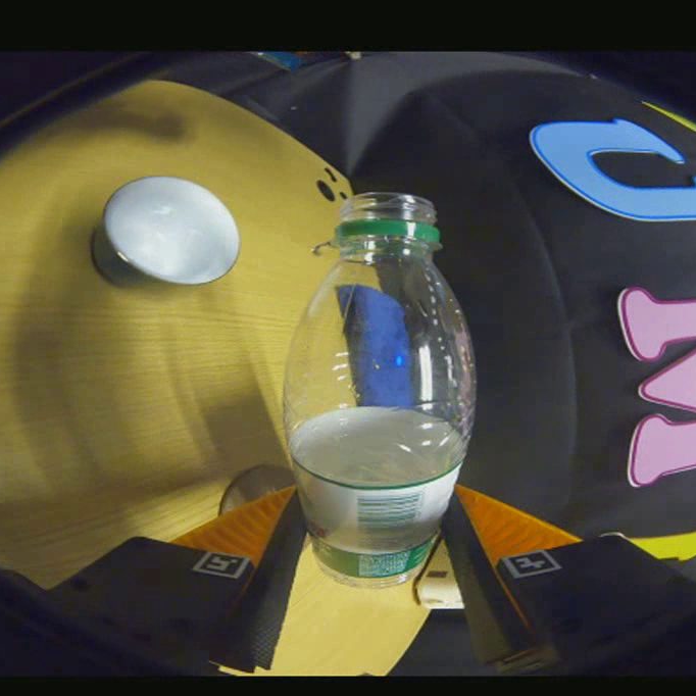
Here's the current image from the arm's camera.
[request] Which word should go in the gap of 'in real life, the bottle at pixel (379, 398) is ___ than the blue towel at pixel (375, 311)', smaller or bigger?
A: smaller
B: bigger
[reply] B: bigger
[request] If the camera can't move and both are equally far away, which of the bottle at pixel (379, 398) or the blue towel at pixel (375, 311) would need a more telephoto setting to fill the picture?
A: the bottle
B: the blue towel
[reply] B: the blue towel
